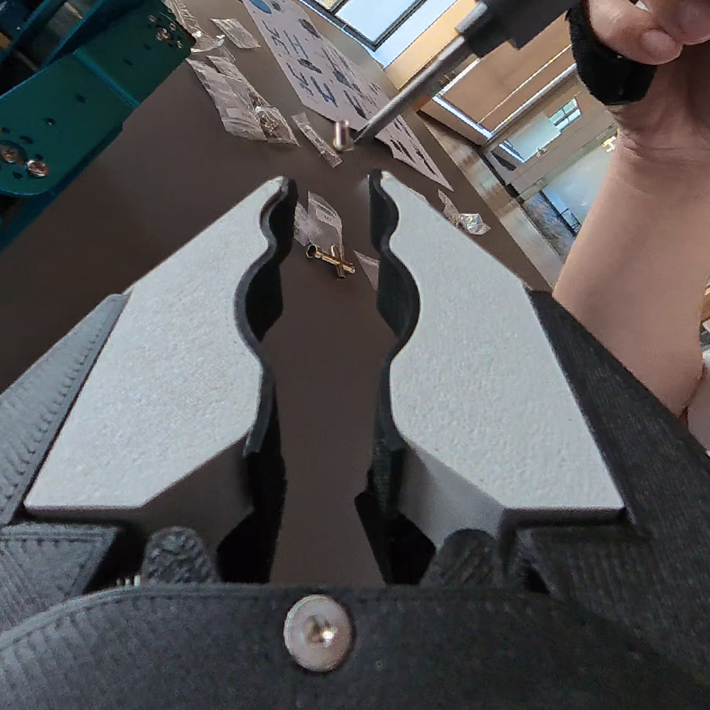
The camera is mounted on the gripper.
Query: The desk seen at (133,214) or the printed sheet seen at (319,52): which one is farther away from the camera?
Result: printed sheet
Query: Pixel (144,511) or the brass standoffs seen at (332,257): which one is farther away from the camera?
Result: brass standoffs seen at (332,257)
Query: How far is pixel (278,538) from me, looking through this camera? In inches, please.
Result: 9.6
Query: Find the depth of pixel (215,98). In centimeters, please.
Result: 40.7
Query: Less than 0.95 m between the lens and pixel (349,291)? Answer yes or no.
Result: yes
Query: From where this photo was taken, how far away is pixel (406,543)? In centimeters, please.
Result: 24.3
